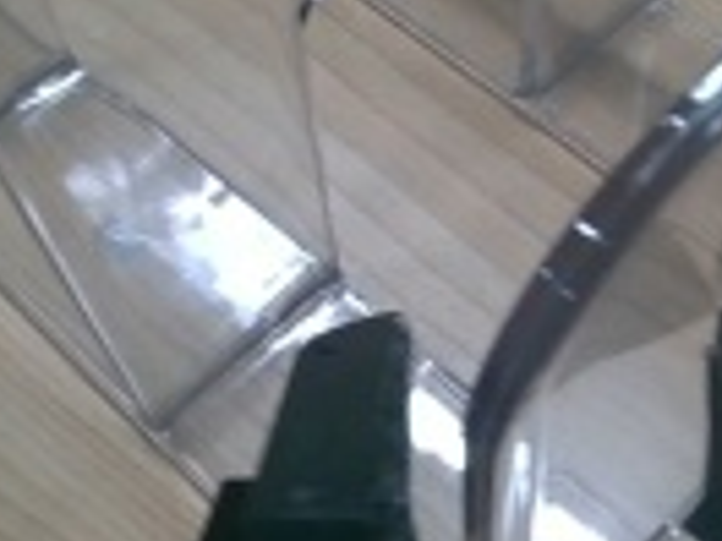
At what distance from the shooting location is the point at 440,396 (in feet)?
0.718

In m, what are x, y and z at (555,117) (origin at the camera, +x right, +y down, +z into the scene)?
(0.041, -0.032, 0.249)

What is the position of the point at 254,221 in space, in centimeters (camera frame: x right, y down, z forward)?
(-2.1, -1.0, 24.3)

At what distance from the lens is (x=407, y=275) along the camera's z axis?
0.762 feet

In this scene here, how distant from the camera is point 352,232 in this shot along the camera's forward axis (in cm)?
23.9

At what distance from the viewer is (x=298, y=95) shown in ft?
0.845

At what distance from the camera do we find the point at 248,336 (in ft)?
0.751

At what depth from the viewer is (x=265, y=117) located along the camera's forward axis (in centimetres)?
25.6

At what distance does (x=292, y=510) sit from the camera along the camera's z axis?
2.96 inches

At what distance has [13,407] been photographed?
226 millimetres

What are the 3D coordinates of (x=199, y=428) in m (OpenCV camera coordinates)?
(-0.029, 0.029, 0.220)

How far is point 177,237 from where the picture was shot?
0.242 meters
